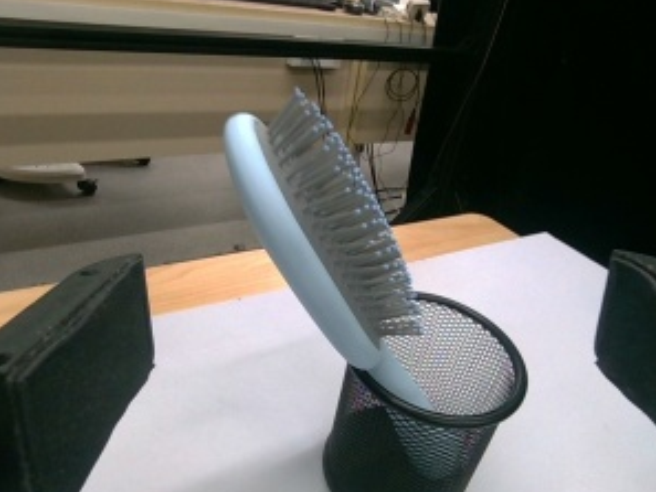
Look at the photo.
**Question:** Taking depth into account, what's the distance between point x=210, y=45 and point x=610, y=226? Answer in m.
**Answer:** 1.08 m

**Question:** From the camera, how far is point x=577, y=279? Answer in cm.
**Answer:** 51 cm

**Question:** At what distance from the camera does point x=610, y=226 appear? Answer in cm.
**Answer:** 125 cm

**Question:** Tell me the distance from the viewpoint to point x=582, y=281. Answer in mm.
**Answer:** 507 mm

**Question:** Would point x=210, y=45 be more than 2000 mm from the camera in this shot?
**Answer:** no

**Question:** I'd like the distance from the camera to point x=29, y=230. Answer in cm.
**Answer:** 149 cm

